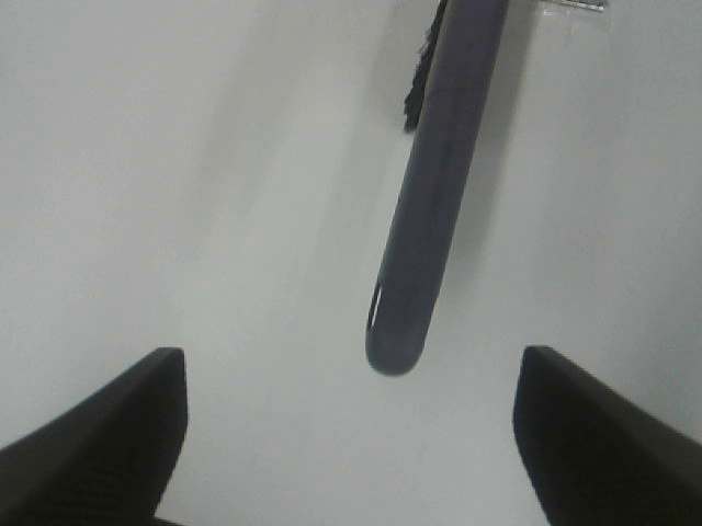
Can you see whether point (457, 18) or point (295, 420) is farther from the camera?
point (295, 420)
How far back from the lens is point (426, 273)? Measure in centimeters. Just the number.
24.1
Could you estimate how far point (364, 178) is from the camera? Measure in centimeters. Just the number.
37.5
Tell me the distance from the camera to point (291, 190). Measure in centimeters. Just the number.
37.6
What distance is point (621, 122) from the camera at? Measure in centimeters. Just the number.
37.0
Looking at this photo, what's the depth of point (629, 304)? Measure in centimeters. Just the number.
36.5
Could you tell me how far apart point (364, 178) and point (295, 420) really are? Measure in centimeters. Just the number.
17.0
